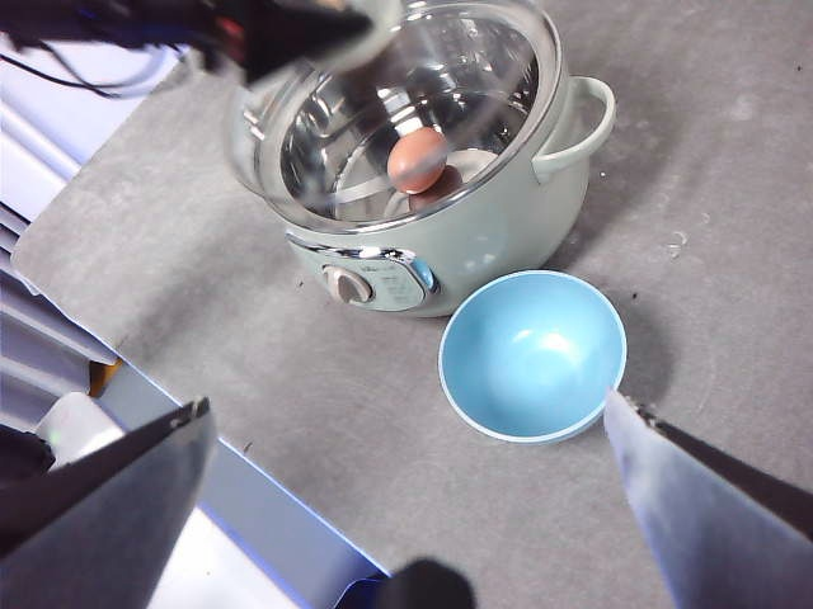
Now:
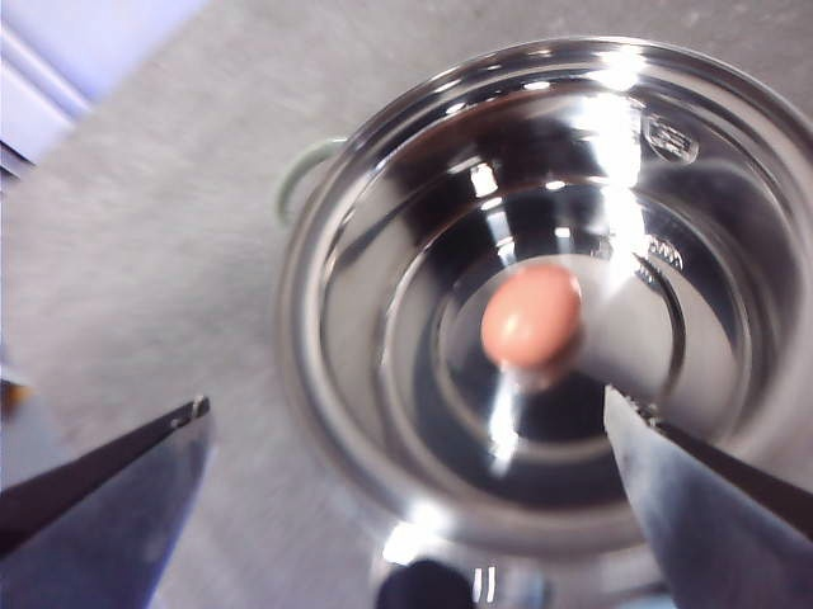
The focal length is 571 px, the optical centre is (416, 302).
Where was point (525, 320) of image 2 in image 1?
[412, 157]
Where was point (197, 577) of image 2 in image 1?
[224, 398]
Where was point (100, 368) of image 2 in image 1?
[138, 298]
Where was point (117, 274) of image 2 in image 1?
[143, 238]
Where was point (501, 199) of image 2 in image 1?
[397, 106]
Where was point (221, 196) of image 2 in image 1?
[215, 173]
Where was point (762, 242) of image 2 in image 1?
[527, 75]
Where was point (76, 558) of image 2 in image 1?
on the gripper
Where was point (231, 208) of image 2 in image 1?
[224, 179]
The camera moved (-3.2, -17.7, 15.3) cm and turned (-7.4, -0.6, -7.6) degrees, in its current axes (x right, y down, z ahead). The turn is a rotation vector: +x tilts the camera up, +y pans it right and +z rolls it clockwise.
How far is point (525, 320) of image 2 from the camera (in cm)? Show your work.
Same point in image 1: (412, 157)
Lens distortion: small
Corrected for the turn = (412, 157) rotated by (7.4, 0.6, 7.6) degrees = (443, 77)
Parallax in y = 77 - 320 = -243 px
Pixels from centre = 77 - 302 = -225 px
Depth = (focal length × move down - pixels from centre × move ahead) / parallax = (571 × (-17.7) - (-225) × 15.3) / (-243) = (-10106.7 - (-3442.5)) / (-243) = -6664.2 / (-243) = 27.4 cm
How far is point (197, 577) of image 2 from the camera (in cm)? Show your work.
Same point in image 1: (224, 398)
Lens distortion: small
Corrected for the turn = (224, 398) rotated by (7.4, 0.6, 7.6) degrees = (227, 298)
Parallax in y = 298 - 577 = -279 px
Pixels from centre = 298 - 302 = -4 px
Depth = (focal length × move down - pixels from centre × move ahead) / parallax = (571 × (-17.7) - (-4) × 15.3) / (-279) = (-10106.7 - (-61.2)) / (-279) = -10045.5 / (-279) = 36.0 cm
